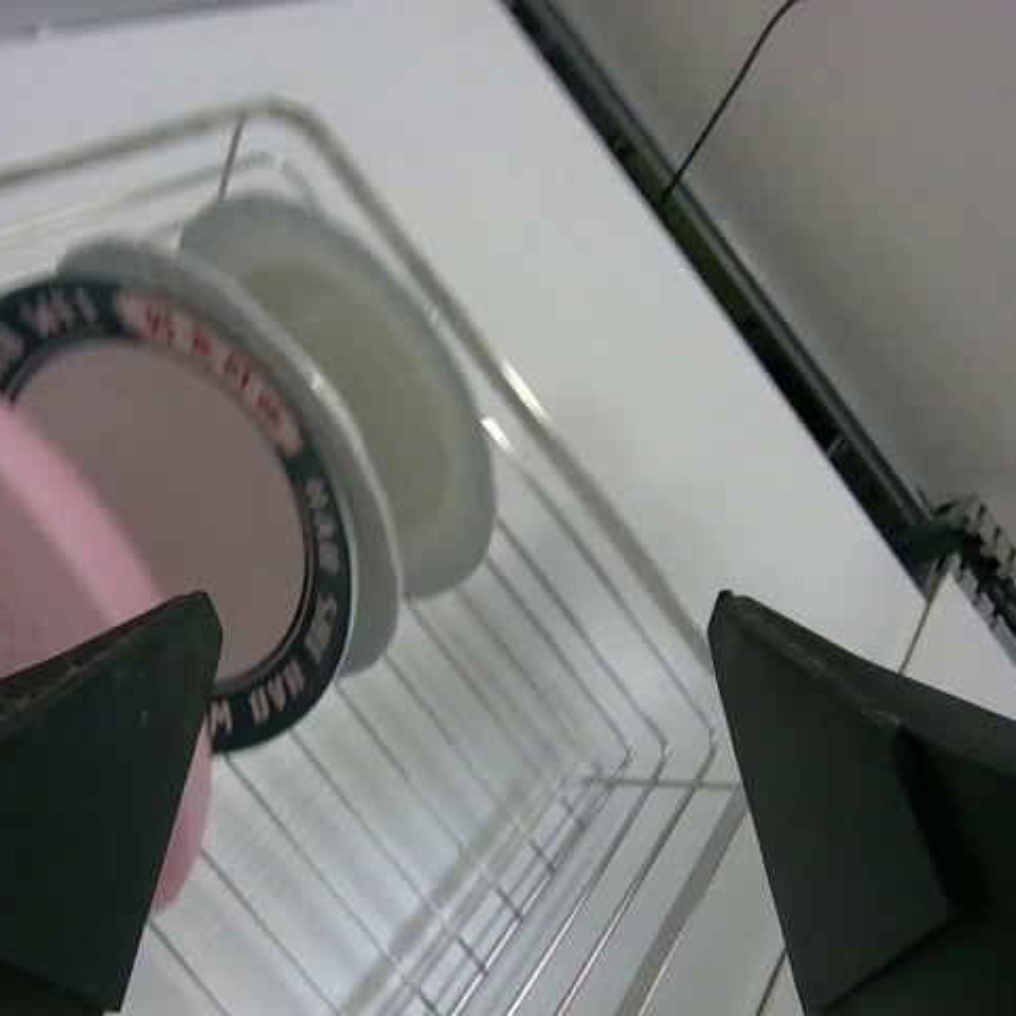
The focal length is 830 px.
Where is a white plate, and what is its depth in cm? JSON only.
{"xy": [379, 403], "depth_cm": 30.8}
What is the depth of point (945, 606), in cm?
76.9
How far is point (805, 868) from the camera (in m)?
0.10
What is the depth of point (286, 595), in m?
0.29
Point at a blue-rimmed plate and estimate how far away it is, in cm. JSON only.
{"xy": [172, 498], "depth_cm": 29.3}
